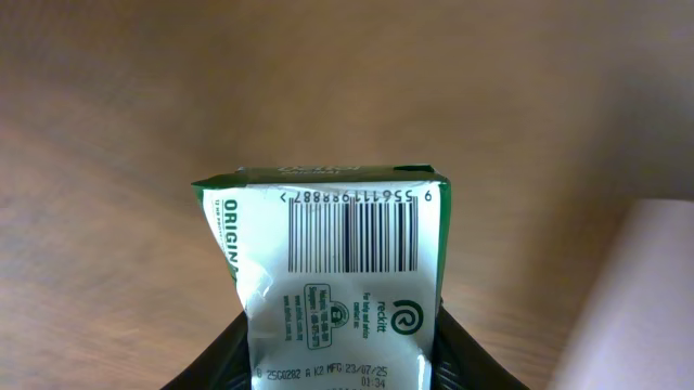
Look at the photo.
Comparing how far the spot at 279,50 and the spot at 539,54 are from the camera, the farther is the spot at 539,54.
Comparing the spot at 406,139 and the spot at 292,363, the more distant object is the spot at 406,139.
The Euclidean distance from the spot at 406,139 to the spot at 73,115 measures 14.5cm.
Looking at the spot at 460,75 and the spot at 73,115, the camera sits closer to the spot at 73,115.
